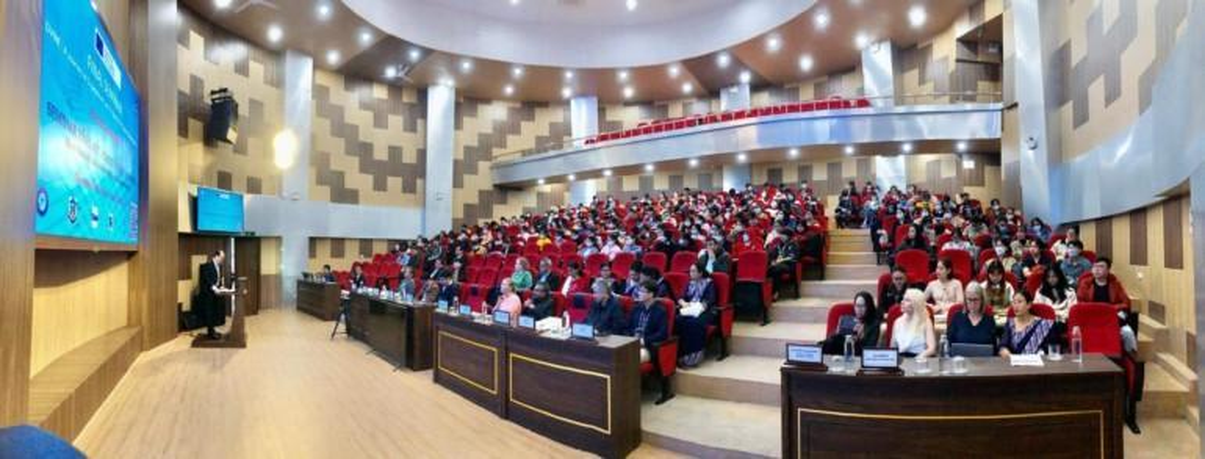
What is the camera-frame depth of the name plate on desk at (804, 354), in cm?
273.4
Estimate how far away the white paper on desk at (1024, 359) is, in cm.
273.8
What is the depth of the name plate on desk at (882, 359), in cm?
264.3
